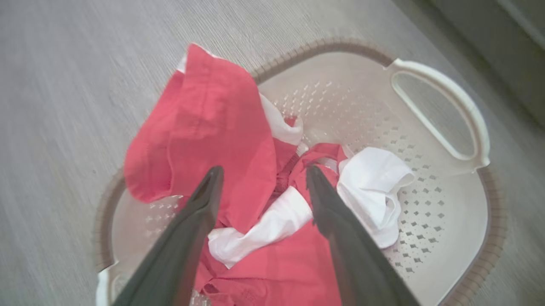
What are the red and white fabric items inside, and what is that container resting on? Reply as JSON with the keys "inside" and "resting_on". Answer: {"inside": "basket", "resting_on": "floor"}
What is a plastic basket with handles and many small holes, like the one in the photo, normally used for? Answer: It is normally used for holding and carrying laundry.
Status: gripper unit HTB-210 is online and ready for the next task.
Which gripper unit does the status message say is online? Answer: The gripper unit that is online is HTB-210.
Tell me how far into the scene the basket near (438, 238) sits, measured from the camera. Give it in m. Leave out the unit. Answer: 0.192
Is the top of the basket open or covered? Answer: Open
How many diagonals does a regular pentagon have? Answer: A regular pentagon has five diagonals.
